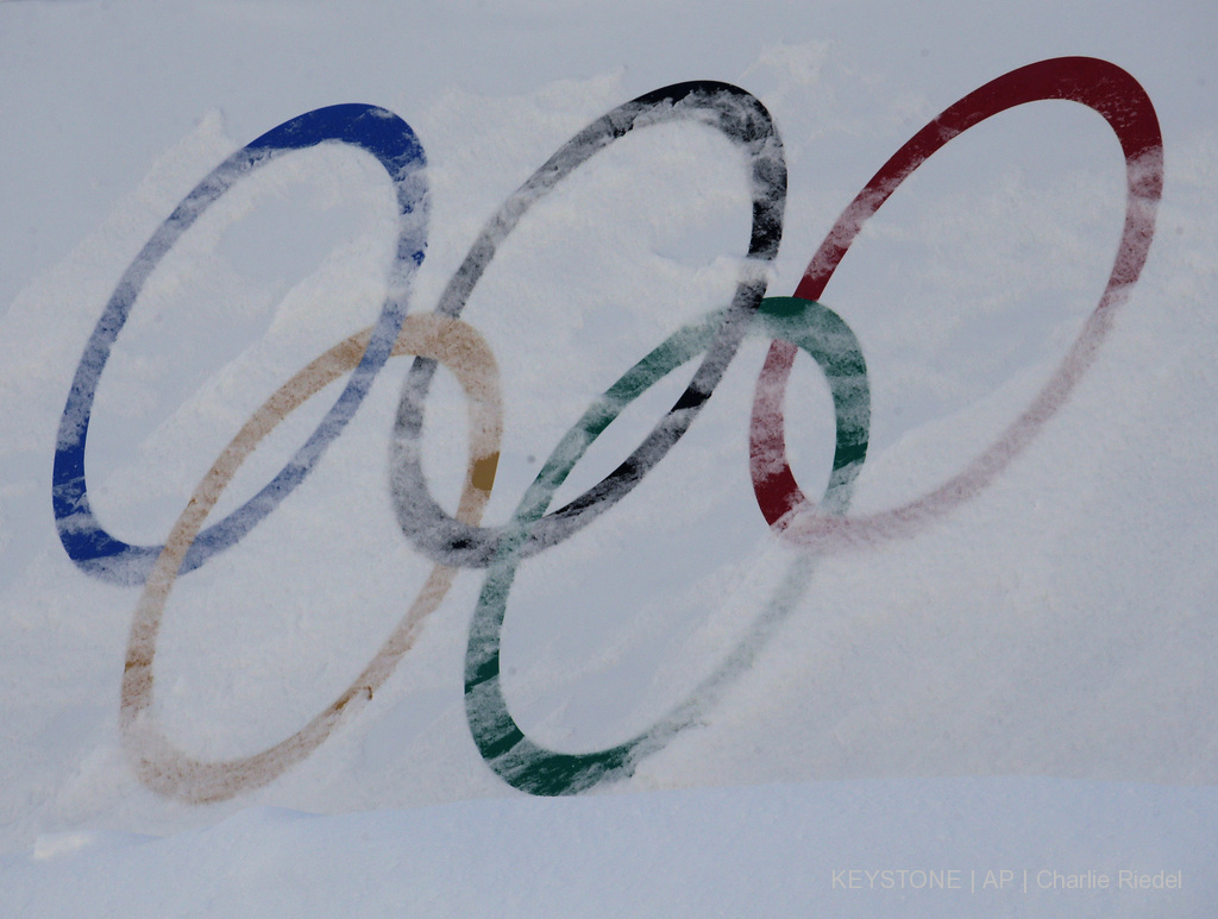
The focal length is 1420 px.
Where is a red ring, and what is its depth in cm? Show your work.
Location: (1078, 357)
Opposite edges: (790, 536), (1125, 75)
Span in pixels = √((1125 - 790)² + (536 - 75)²) = 570 px
Real span ≈ 142.2 cm
Depth = focal length × real span / span in pixels = 1420 × 142.2 / 570 = 354.3 cm
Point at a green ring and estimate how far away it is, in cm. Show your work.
Location: (560, 465)
Opposite edges: (484, 757), (812, 301)
Span in pixels = √((812 - 484)² + (757 - 301)²) = 562 px
Real span ≈ 138.7 cm
Depth = focal length × real span / span in pixels = 1420 × 138.7 / 562 = 350.5 cm
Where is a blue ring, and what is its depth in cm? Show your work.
Location: (117, 312)
Opposite edges: (77, 564), (395, 114)
Span in pixels = √((395 - 77)² + (564 - 114)²) = 551 px
Real span ≈ 150.4 cm
Depth = focal length × real span / span in pixels = 1420 × 150.4 / 551 = 387.6 cm
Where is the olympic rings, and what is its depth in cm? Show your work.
Location: (607, 407)
Opposite edges: (104, 577), (1161, 159)
Span in pixels = √((1161 - 104)² + (577 - 159)²) = 1137 px
Real span ≈ 289.7 cm
Depth = focal length × real span / span in pixels = 1420 × 289.7 / 1137 = 361.8 cm
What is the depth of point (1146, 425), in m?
3.378
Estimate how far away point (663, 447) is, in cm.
358.3
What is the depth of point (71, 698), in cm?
357.8
